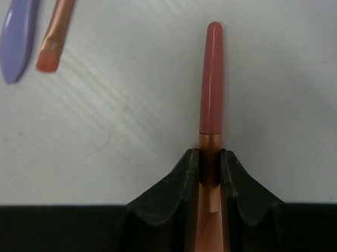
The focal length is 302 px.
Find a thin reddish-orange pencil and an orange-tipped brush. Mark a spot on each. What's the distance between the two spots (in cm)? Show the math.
Thin reddish-orange pencil: pixel (212, 77), depth ≈ 13.7 cm
Orange-tipped brush: pixel (63, 5), depth ≈ 12.9 cm
Difference in the image plane ≈ 7.1 cm
Depth difference = 13.7 - 12.9 = 0.8 cm
Straight-line distance = sqrt(difference in the image plane^2 + depth difference^2) = sqrt(7.1^2 + 0.8^2) = 7.1 cm
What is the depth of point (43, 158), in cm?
14.7
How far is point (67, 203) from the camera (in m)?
0.153
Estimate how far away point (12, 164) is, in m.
0.147
